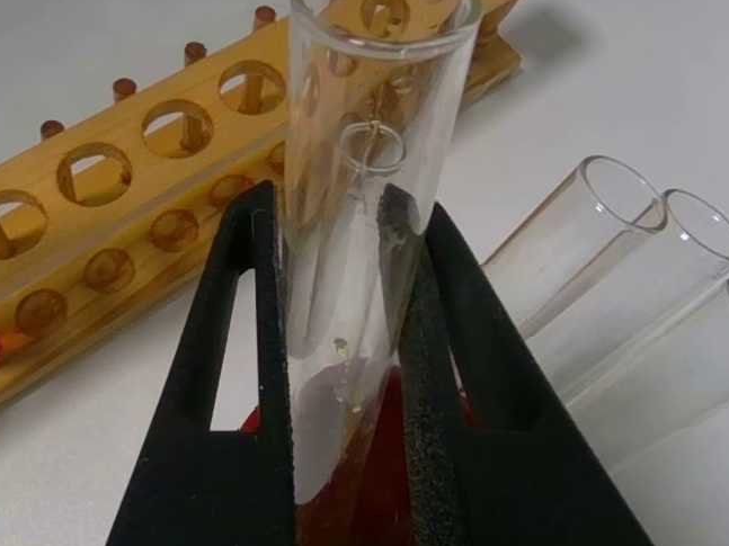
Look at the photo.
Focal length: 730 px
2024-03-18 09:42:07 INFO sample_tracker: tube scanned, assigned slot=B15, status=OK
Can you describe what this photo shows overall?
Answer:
A black gripper holds a clear glass tube above a pale surface. A wooden rack with round holes and short pegs lies on the left, and more clear tubes are on the right. Something red is partly visible behind the gripper.
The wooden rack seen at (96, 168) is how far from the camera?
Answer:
roughly 217 millimeters
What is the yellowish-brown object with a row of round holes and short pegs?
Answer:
It is a wooden test tube rack.
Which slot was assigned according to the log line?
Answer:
The assigned slot was B15.
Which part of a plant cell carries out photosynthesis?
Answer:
The chloroplast carries out photosynthesis.
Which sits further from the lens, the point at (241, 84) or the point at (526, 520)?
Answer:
the point at (241, 84)
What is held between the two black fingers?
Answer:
A clear glass tube is held between the black fingers.
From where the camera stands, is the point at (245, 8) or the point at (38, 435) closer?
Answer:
the point at (38, 435)
